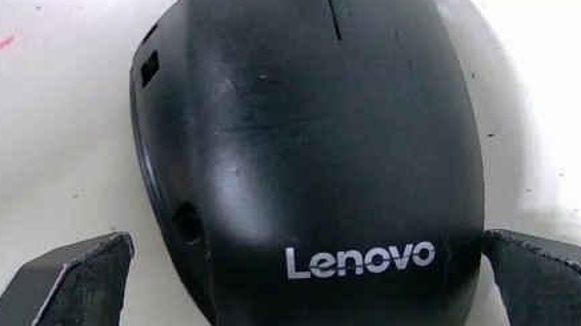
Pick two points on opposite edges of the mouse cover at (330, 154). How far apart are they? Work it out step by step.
Actual span ≈ 7.1 cm
Edges: (151, 202), (473, 117)
Span in pixels = √((473 - 151)² + (202 - 117)²) = 333 px
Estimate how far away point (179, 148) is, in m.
0.109
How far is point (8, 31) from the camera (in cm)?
19.7
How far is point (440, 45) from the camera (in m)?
0.111
